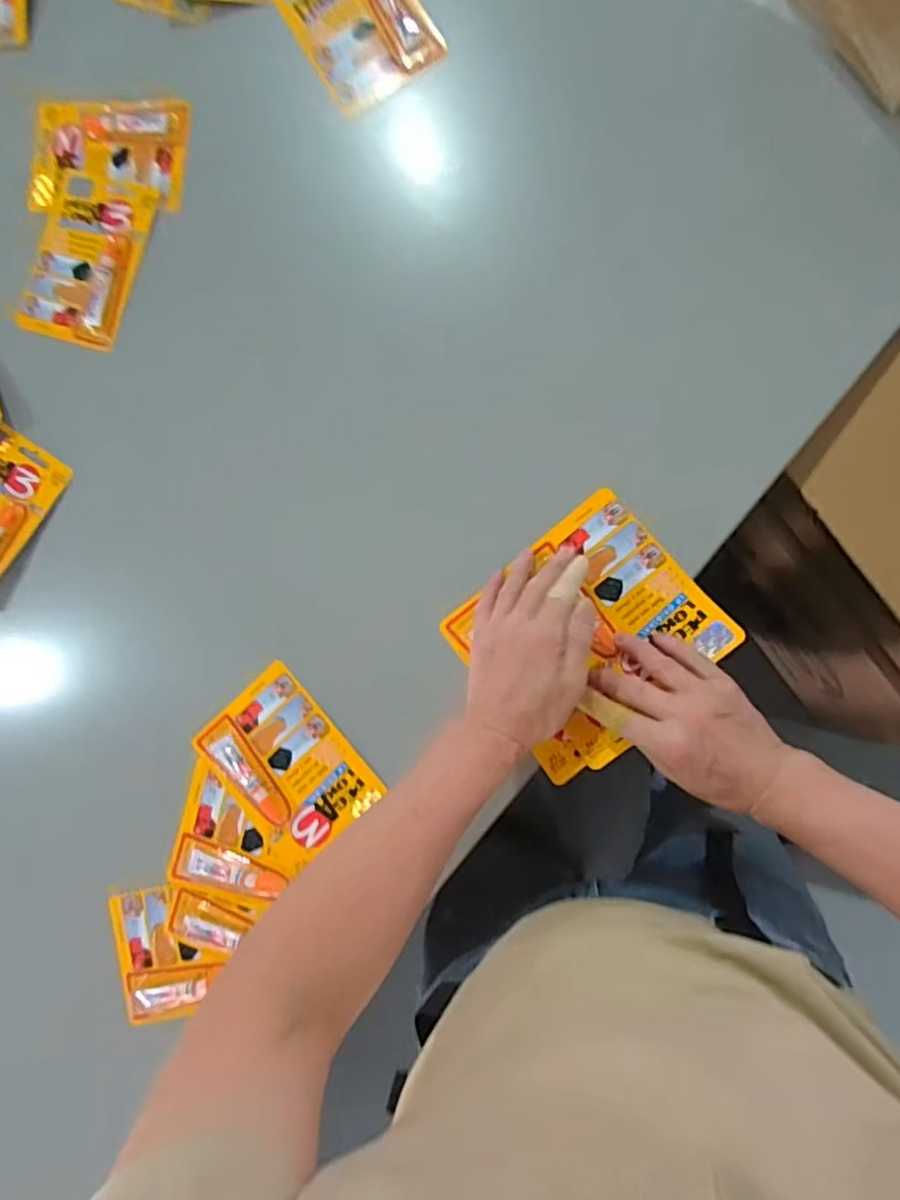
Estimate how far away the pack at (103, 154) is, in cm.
59.6
